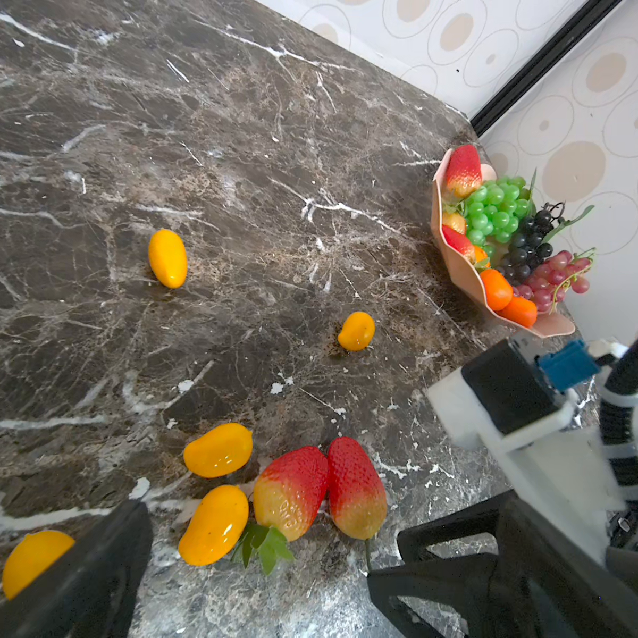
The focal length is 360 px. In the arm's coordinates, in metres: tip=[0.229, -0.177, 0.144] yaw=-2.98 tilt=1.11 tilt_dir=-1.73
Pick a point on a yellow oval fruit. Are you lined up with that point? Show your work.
Yellow oval fruit: pixel (212, 535)
Where the gripper would land if lowered vertically: (190, 539)
Gap right in the image: about 0.009 m
Gap up in the image: about 0.002 m
Image right, in the arm's axes = (cos(yaw), sin(yaw)) = (cos(-2.98), sin(-2.98)) = (-0.987, -0.161)
Image up, in the arm's axes = (-sin(yaw), cos(yaw)) = (0.161, -0.987)
Move = gap right * image right + gap up * image up = 0.009 * (-0.987, -0.161) + 0.002 * (0.161, -0.987) = (-0.009, -0.003) m
Goal = tip + move = (0.229, -0.177) + (-0.009, -0.003) = (0.220, -0.180) m
Length of the move = sqrt((-0.009)^2 + (-0.003)^2) = 0.009 m
Lined up (within 0.02 m)? 0.009 < 0.02, so yes
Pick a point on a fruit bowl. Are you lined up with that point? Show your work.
Fruit bowl: pixel (552, 324)
Where the gripper would land if lowered vertically: (190, 539)
Gap right in the image: about 0.377 m
Gap up in the image: about 0.211 m
Image right, in the arm's axes = (cos(yaw), sin(yaw)) = (cos(-2.98), sin(-2.98)) = (-0.987, -0.161)
Image up, in the arm's axes = (-sin(yaw), cos(yaw)) = (0.161, -0.987)
Move = gap right * image right + gap up * image up = 0.377 * (-0.987, -0.161) + 0.211 * (0.161, -0.987) = (-0.338, -0.269) m
Goal = tip + move = (0.229, -0.177) + (-0.338, -0.269) = (-0.109, -0.446) m
Length of the move = sqrt((-0.338)^2 + (-0.269)^2) = 0.432 m
Lined up (within 0.02 m)? 0.432 >= 0.02, so no
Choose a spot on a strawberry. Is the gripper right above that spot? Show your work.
Strawberry: pixel (357, 497)
Where the gripper would land if lowered vertically: (190, 539)
Gap right in the image: about 0.098 m
Gap up in the image: about 0.023 m
Image right, in the arm's axes = (cos(yaw), sin(yaw)) = (cos(-2.98), sin(-2.98)) = (-0.987, -0.161)
Image up, in the arm's axes = (-sin(yaw), cos(yaw)) = (0.161, -0.987)
Move = gap right * image right + gap up * image up = 0.098 * (-0.987, -0.161) + 0.023 * (0.161, -0.987) = (-0.093, -0.038) m
Goal = tip + move = (0.229, -0.177) + (-0.093, -0.038) = (0.136, -0.215) m
Length of the move = sqrt((-0.093)^2 + (-0.038)^2) = 0.100 m
Lined up (within 0.02 m)? 0.100 >= 0.02, so no
